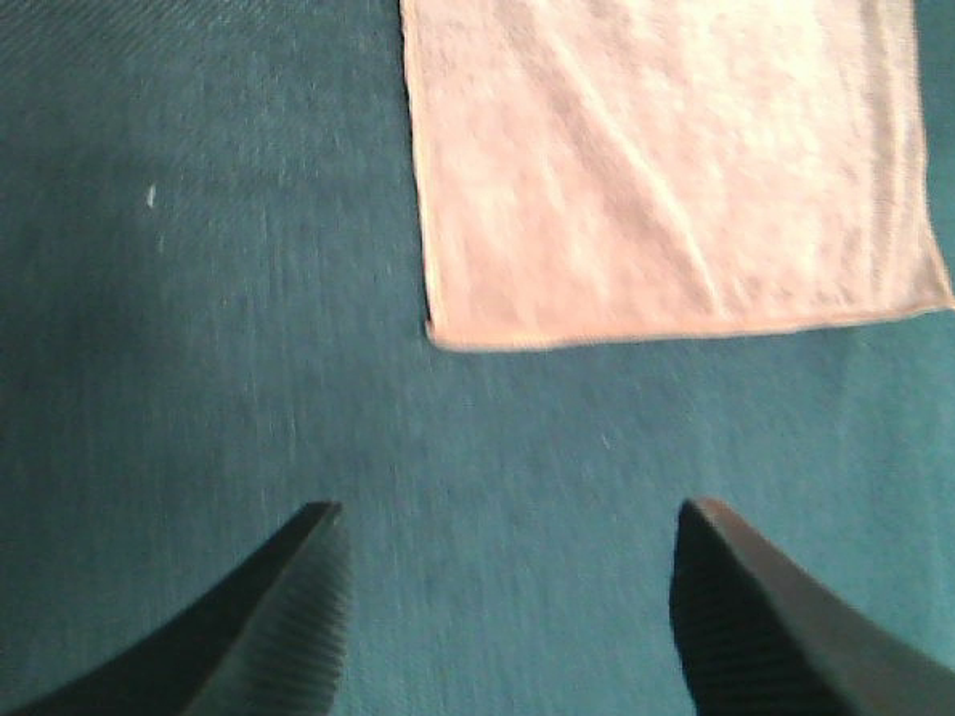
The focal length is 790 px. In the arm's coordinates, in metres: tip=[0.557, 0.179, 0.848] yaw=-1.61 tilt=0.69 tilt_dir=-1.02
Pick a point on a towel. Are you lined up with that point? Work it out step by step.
Towel: at (666, 161)
Spot straight below the gripper: (257, 460)
Offset right in the image ≈ 0.169 m
Offset up in the image ≈ 0.109 m
Image right, in the arm's axes = (cos(yaw), sin(yaw)) = (cos(-1.61), sin(-1.61)) = (-0.039, -0.999)
Image up, in the arm's axes = (-sin(yaw), cos(yaw)) = (0.999, -0.039)
Move = offset right * image right + offset up * image up = 0.169 * (-0.039, -0.999) + 0.109 * (0.999, -0.039) = (0.102, -0.173) m
Goal = tip + move = (0.557, 0.179) + (0.102, -0.173) = (0.659, 0.006) m
Distance to move = sqrt(0.102^2 + (-0.173)^2) = 0.201 m
Lined up (within 0.02 m)? 0.201 >= 0.02, so no
